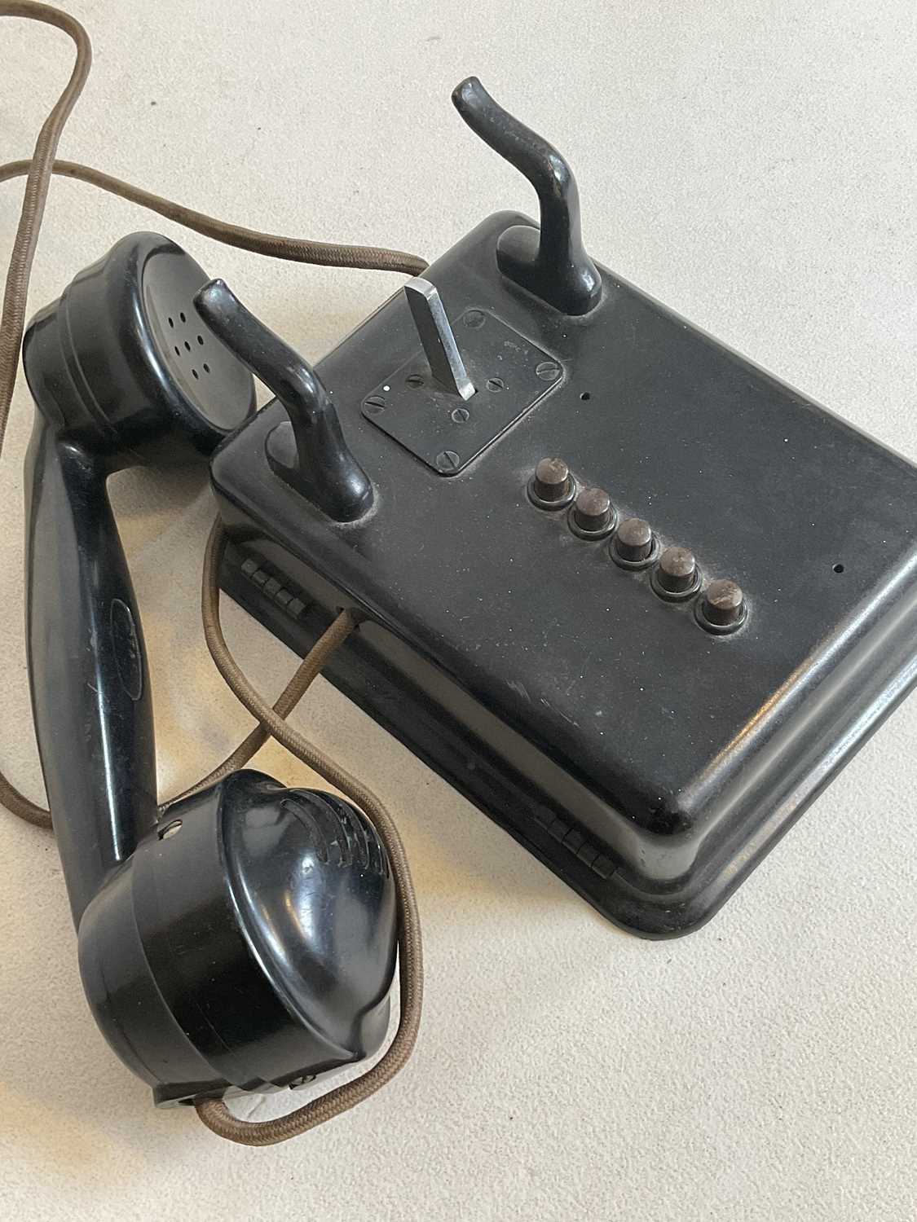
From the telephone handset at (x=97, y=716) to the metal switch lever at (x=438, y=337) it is 12.9 cm.
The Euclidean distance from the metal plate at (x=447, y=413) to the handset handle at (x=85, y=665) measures 11.3 cm.
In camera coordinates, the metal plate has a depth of 55.8 cm.
